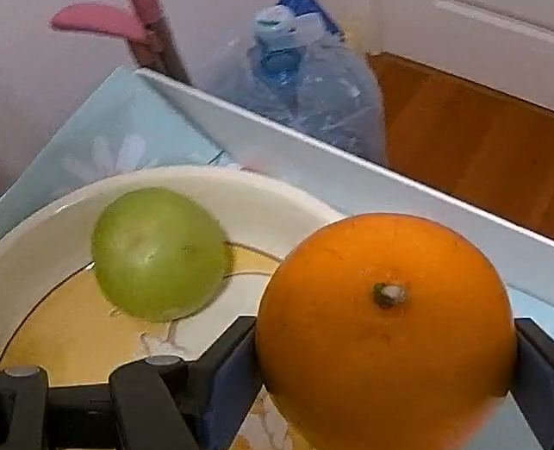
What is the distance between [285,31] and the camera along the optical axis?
2.748 feet

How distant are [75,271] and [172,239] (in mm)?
74

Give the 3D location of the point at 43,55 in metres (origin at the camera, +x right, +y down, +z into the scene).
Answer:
(-0.323, -0.221, 0.814)

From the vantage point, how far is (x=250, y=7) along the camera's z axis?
3.700 ft

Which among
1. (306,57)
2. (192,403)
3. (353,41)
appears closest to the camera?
(192,403)

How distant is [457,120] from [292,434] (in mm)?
1208

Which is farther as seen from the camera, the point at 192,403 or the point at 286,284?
the point at 286,284

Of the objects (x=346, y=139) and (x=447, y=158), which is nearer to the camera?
(x=346, y=139)

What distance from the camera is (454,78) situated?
1.41m

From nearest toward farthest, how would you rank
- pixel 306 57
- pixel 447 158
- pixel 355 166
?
pixel 355 166 → pixel 306 57 → pixel 447 158

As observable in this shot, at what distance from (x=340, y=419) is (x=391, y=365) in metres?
0.01

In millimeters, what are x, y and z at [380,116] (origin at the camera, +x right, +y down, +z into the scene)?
(150, -158, 924)

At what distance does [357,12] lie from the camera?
54.71 inches

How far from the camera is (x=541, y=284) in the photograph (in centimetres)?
23.7

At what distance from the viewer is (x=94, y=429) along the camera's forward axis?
0.306ft

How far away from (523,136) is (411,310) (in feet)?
4.19

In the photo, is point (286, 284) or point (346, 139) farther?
point (346, 139)

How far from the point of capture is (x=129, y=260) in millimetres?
237

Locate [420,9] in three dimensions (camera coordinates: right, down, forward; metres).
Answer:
(0.302, -0.465, 1.314)

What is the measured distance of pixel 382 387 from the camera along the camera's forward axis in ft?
0.37

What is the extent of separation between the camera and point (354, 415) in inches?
4.59

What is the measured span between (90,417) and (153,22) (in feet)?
1.40

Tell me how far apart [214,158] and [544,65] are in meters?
1.11
